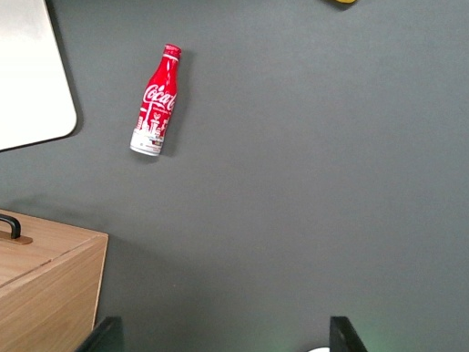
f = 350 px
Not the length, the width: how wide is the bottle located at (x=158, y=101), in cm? 5.3 cm.
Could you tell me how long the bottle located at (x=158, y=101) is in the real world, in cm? 18.9 cm.
